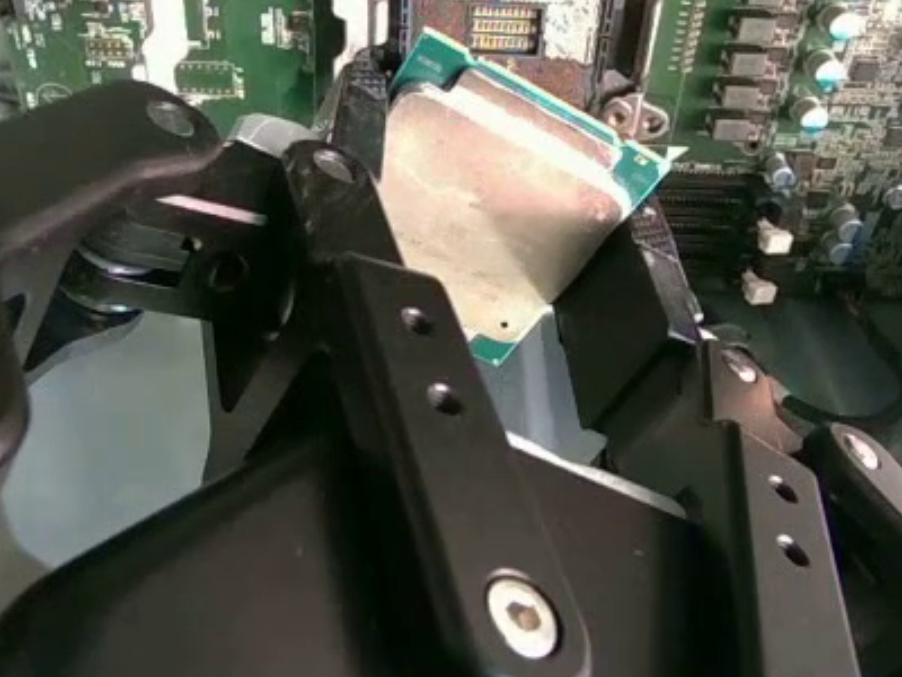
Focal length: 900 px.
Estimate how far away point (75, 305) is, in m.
0.107
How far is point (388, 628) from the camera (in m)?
0.066
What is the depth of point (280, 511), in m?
0.072
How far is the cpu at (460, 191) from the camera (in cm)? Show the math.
Physical span ≈ 3.6 cm
Edge pixels: (384, 147), (582, 263)
Span in pixels = sqrt((582 - 384)^2 + (263 - 147)^2) = 229 px
Depth = focal length * physical span / span in pixels = 900 * 3.6 / 229 = 14.1 cm
